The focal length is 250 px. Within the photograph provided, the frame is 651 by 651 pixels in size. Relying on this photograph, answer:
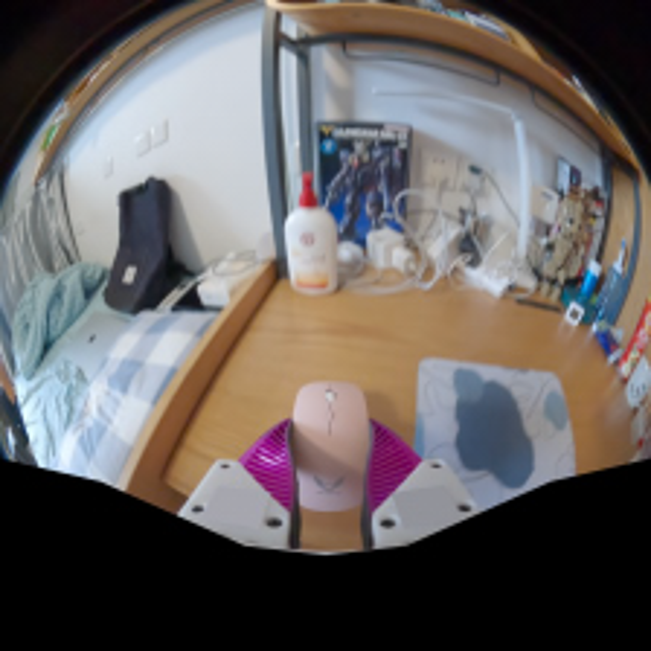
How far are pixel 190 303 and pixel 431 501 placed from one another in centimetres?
73.4

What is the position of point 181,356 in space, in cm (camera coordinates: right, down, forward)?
(-24.4, 5.3, 37.7)

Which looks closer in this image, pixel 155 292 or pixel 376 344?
pixel 376 344

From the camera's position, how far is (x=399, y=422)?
0.864 ft

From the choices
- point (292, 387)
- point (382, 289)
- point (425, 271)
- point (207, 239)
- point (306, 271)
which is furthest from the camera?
point (207, 239)

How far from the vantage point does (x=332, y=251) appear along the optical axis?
401mm

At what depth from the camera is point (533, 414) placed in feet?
0.783

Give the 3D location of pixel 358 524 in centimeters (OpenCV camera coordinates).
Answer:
(3.1, 18.8, 18.0)

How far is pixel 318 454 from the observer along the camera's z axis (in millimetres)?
125

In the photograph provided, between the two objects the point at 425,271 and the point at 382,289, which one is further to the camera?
the point at 425,271

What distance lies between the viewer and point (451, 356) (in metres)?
0.332

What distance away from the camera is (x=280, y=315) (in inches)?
16.33

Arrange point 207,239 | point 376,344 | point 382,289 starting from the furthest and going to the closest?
point 207,239
point 382,289
point 376,344

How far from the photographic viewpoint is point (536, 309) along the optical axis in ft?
1.329

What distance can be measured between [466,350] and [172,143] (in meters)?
0.944

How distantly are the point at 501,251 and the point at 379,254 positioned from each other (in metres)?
0.356

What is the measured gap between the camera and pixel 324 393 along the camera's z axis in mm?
149

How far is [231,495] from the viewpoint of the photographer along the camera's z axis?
0.235ft

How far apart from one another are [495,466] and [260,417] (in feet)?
0.926

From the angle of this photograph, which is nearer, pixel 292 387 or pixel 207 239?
pixel 292 387

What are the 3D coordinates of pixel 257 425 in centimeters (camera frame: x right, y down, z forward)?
(-7.9, 11.5, 26.7)

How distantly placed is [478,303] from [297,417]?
429mm

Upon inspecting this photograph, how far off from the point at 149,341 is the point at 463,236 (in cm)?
65.5
